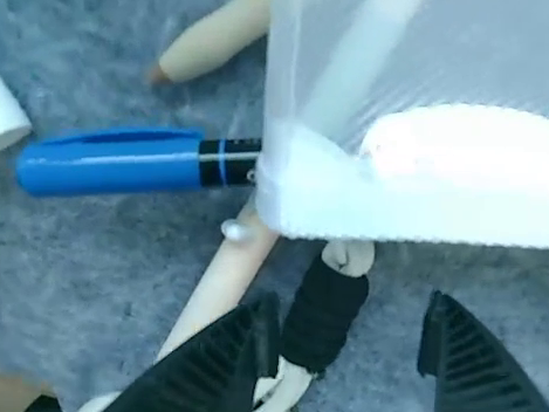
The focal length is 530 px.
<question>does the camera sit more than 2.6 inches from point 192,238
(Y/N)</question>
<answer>Y.</answer>
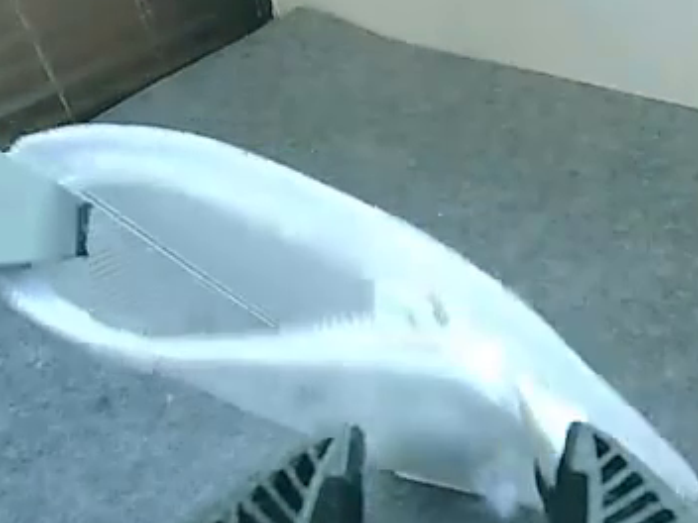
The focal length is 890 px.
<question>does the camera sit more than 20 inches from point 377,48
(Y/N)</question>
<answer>Y.</answer>
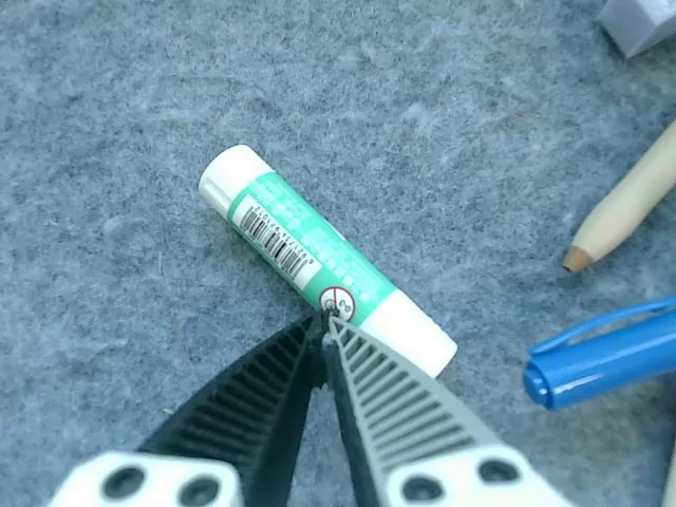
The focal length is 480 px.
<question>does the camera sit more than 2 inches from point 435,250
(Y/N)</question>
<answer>Y.</answer>
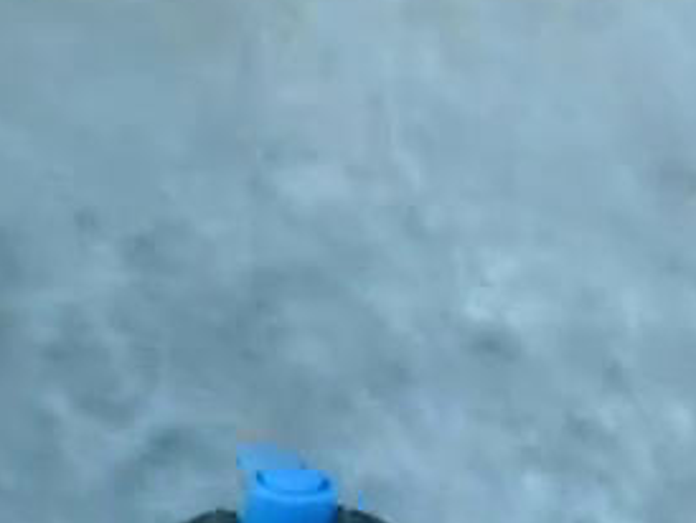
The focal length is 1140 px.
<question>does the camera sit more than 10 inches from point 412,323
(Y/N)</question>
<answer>N.</answer>
